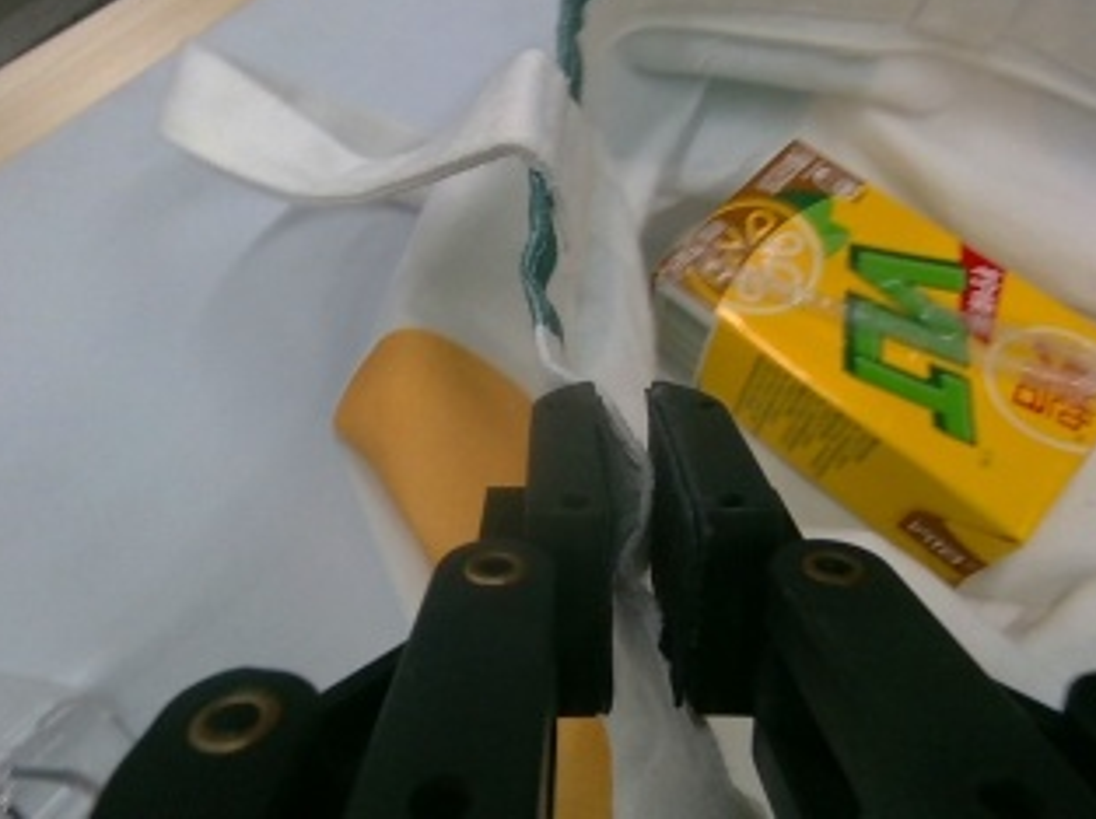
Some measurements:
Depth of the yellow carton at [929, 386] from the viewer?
It's 7.0in away.

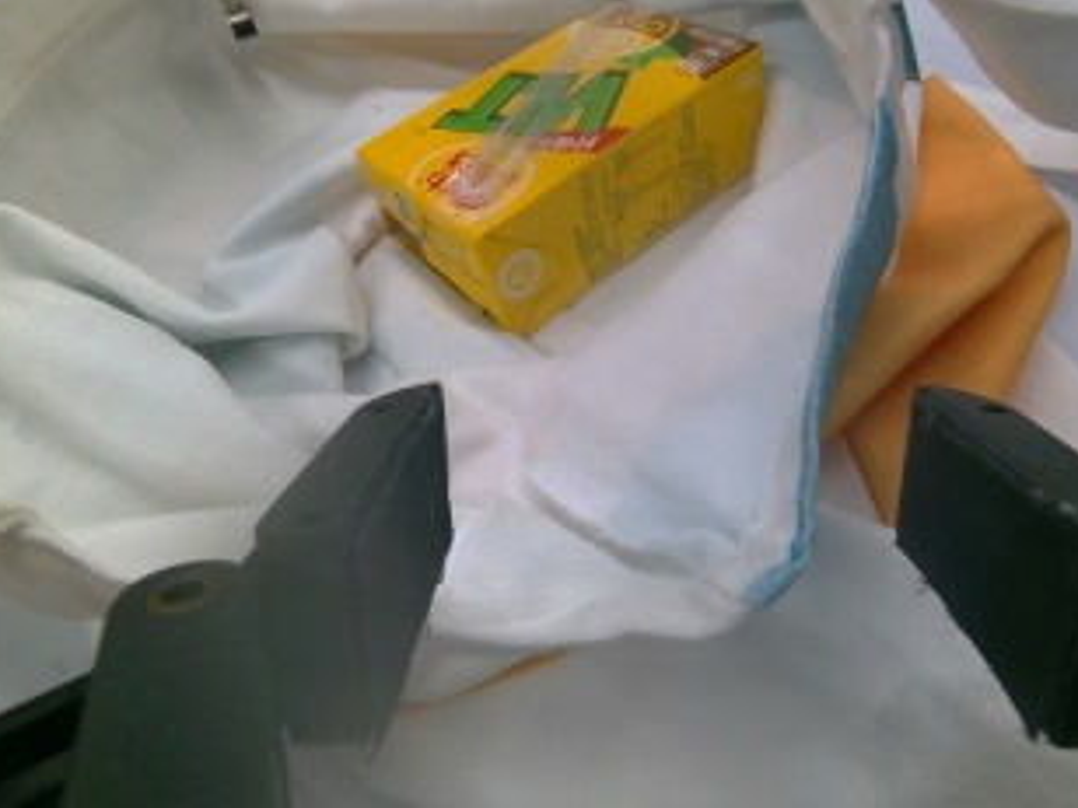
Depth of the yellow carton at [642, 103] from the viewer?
It's 8.2in away.

